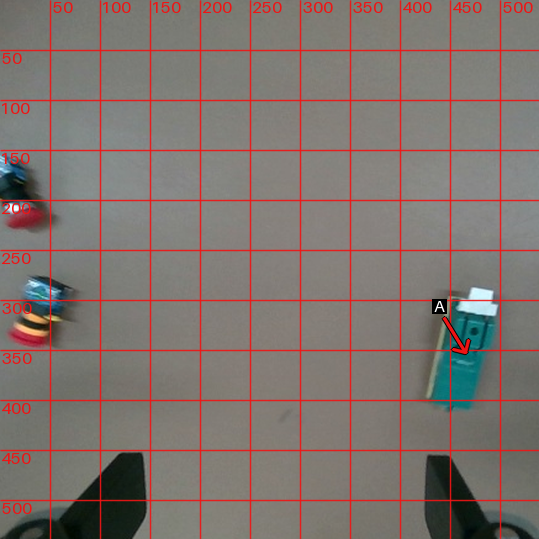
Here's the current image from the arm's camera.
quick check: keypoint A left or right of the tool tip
right
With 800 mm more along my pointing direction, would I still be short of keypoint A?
no
